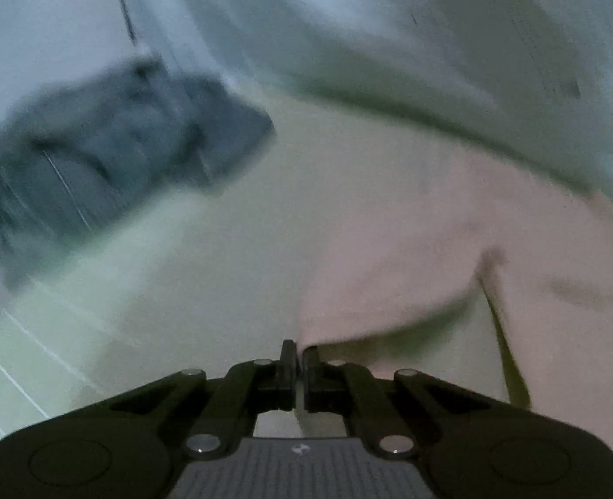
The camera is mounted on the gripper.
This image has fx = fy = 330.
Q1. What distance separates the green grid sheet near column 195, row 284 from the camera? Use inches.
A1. 10.0 in, roughly.

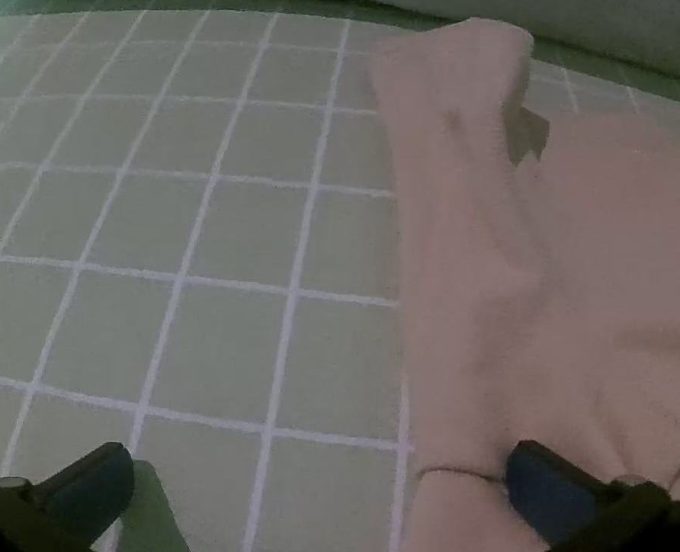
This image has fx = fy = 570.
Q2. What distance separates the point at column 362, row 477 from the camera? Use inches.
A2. 5.9 in, roughly.

